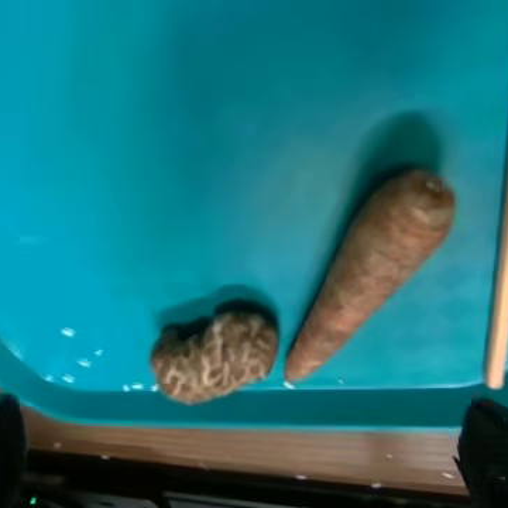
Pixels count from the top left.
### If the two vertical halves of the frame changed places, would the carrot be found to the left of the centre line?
Yes

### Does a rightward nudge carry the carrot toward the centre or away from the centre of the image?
Away from the centre

